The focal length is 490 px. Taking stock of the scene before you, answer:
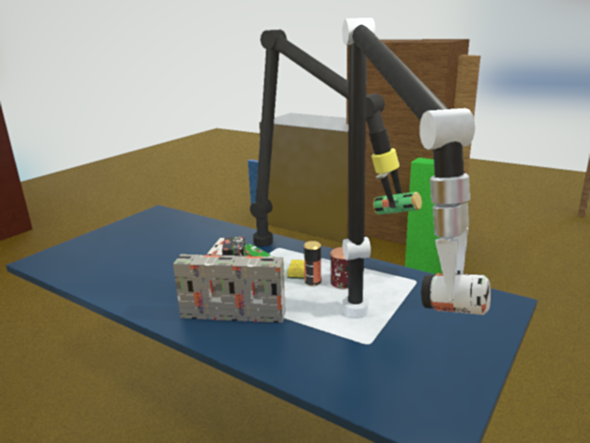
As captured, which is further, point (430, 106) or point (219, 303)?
point (219, 303)

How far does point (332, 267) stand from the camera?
4.912 ft

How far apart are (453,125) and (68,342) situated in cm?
245.6

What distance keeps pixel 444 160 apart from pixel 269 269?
669 millimetres

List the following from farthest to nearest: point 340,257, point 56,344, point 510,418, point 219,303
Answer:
point 56,344, point 510,418, point 340,257, point 219,303

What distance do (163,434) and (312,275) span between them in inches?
39.93

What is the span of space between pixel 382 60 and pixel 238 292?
709 mm

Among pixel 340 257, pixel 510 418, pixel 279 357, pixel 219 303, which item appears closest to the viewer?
pixel 279 357

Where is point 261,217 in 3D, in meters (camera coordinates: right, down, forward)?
(-0.122, -0.015, 1.783)

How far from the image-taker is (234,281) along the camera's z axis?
1320mm

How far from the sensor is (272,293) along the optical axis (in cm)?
132.0

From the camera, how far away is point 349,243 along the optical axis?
1.295 meters

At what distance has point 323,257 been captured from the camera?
1714mm

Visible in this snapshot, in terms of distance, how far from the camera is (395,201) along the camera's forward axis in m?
1.430

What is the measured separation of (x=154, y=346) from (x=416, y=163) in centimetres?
171.7

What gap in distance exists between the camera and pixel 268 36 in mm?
1494

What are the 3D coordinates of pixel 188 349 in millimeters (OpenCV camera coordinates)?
(-273, 327, 1265)

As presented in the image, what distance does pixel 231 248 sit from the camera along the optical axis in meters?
1.413

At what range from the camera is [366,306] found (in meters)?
1.360

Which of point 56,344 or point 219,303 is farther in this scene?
point 56,344

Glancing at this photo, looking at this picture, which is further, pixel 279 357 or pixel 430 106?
pixel 279 357

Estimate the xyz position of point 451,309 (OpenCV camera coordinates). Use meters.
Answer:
(0.245, 0.138, 0.772)

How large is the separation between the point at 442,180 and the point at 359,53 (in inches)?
20.32
